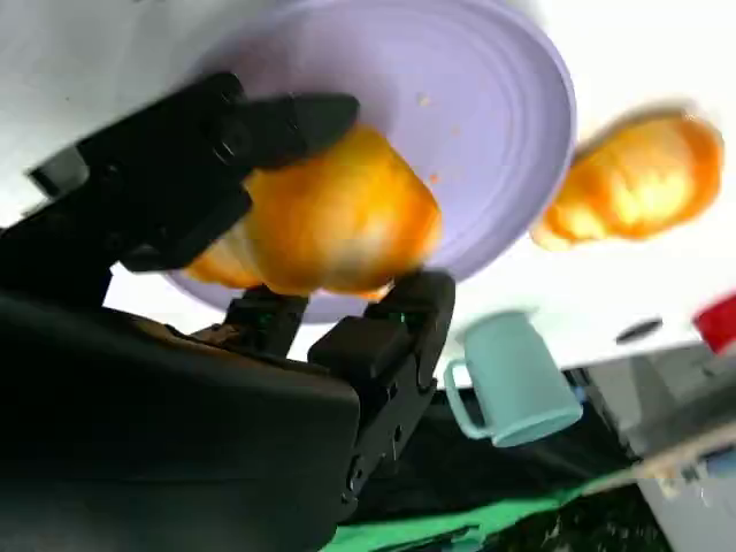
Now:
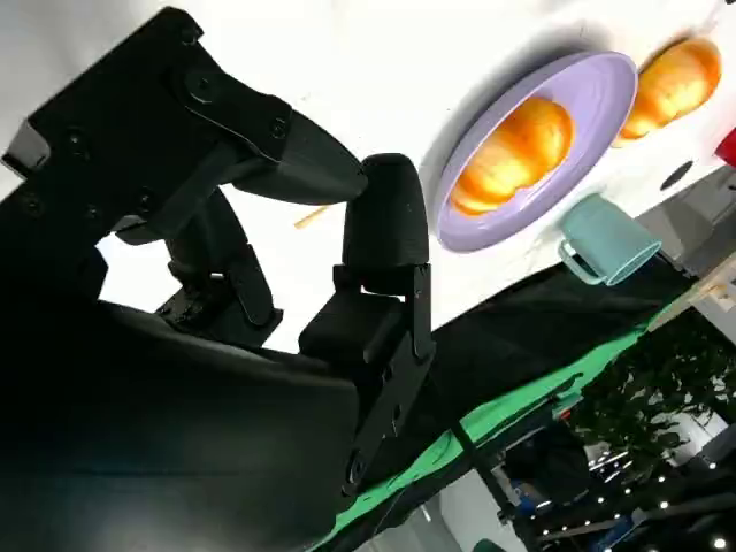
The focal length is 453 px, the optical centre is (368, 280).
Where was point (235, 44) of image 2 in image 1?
out of view
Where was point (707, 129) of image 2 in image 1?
[689, 285]
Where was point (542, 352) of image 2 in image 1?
[433, 487]
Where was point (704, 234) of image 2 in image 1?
[666, 409]
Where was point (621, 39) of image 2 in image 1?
[568, 46]
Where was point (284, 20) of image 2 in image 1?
out of view
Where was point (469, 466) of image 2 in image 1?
out of view
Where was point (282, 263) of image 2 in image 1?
out of view
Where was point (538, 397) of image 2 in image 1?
[415, 539]
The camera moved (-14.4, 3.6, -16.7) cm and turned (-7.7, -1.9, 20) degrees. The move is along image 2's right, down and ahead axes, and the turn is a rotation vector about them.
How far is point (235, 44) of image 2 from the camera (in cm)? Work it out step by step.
In image 1: out of view, so can't triangulate
Estimated depth: about 18.9 cm
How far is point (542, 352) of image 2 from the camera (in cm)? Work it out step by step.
In image 1: (433, 487)
Lens distortion: small
Without the rotation = (433, 487) rotated by (7.7, 1.9, -20) degrees = (499, 384)
Parallax in x = 499 - 542 = -43 px
Pixels from centre = 499 - 368 = 131 px
Depth = (focal length * move right - pixels from centre * move ahead) / parallax = (453 * (-14.4) - 131 * (-16.7)) / (-43) = (-6523.2 - (-2187.7)) / (-43) = -4335.5 / (-43) = 100.8 cm
